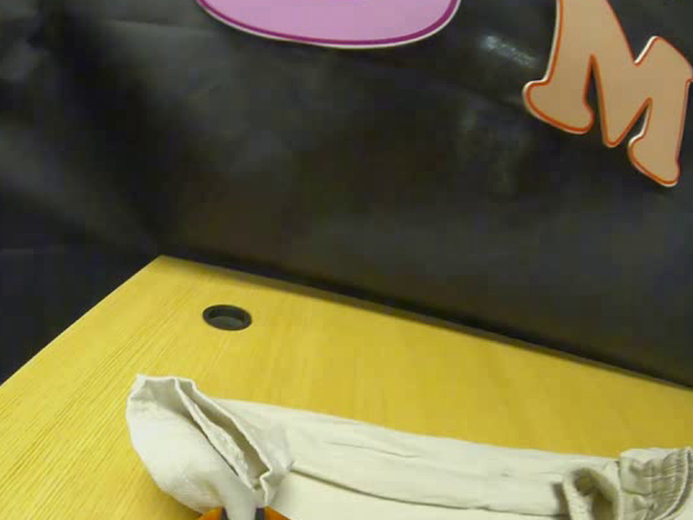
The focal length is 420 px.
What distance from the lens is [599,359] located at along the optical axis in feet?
1.933

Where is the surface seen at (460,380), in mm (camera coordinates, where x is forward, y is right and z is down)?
(436, 133, 145)

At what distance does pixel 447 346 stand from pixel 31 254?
21.17 inches

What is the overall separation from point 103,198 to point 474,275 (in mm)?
458

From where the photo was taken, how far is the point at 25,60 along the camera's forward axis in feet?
0.989

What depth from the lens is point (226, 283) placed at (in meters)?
0.497

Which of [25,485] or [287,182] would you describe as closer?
[25,485]

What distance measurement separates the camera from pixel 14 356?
0.427m

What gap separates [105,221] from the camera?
1.370 feet

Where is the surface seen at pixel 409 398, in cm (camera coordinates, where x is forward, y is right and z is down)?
(37.9, 6.6, 14.8)

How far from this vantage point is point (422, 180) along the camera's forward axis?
448 mm

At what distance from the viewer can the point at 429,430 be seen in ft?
1.113

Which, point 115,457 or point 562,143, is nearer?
point 115,457

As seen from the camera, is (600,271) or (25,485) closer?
(25,485)

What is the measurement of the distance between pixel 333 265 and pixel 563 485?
370 mm

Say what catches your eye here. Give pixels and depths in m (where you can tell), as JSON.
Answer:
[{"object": "gathered elastic waist", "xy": [631, 507]}, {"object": "table", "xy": [32, 481], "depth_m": 0.160}, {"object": "trousers", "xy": [444, 515], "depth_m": 0.226}]

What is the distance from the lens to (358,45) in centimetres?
37.2

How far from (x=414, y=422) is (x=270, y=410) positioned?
0.458ft
